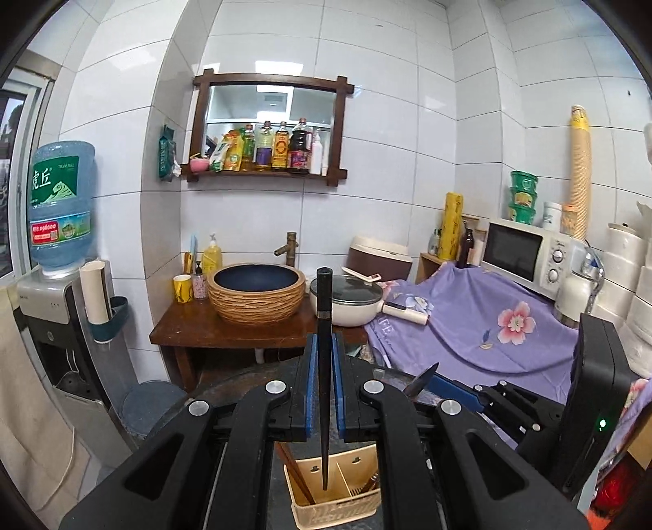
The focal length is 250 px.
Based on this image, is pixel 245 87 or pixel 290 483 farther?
pixel 245 87

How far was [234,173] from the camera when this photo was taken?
0.958 metres

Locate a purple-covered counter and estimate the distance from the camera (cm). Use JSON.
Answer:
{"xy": [489, 326], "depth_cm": 80.4}

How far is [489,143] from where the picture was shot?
970 millimetres

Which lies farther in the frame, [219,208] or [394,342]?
[219,208]

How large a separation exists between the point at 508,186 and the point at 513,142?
26.6 centimetres

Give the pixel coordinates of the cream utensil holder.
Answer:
[336,504]

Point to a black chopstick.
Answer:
(325,310)

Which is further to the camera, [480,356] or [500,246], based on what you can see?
[500,246]

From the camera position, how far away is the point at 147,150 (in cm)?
59.9

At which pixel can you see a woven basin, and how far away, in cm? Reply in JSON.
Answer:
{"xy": [257, 300], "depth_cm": 78.3}

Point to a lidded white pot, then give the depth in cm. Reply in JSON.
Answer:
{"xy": [346, 304], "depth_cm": 84.1}

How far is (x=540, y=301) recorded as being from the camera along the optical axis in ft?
2.190

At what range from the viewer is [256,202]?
109.8 cm

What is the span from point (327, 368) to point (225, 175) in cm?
114.0

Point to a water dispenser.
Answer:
[61, 285]

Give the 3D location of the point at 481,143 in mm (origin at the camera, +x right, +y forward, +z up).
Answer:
(848, 1024, 710)

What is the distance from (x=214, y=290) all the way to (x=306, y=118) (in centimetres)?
88.6

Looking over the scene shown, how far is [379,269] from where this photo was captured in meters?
1.052

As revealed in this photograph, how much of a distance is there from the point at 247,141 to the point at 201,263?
0.584 m

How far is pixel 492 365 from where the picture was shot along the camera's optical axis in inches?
26.92

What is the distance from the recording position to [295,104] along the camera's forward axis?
0.997 m

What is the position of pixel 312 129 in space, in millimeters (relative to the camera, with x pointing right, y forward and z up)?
(-58, 971, 639)
